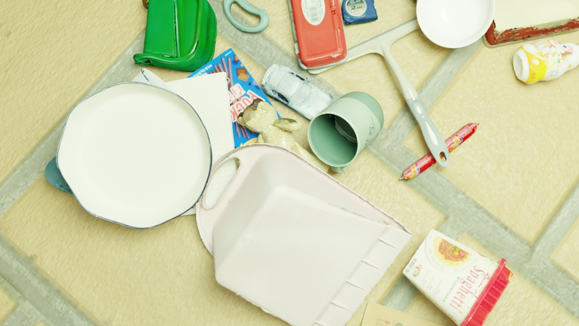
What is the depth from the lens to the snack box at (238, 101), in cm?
83.7
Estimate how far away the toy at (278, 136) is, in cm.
79.4
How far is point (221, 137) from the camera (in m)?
0.81
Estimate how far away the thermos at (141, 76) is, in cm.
79.3
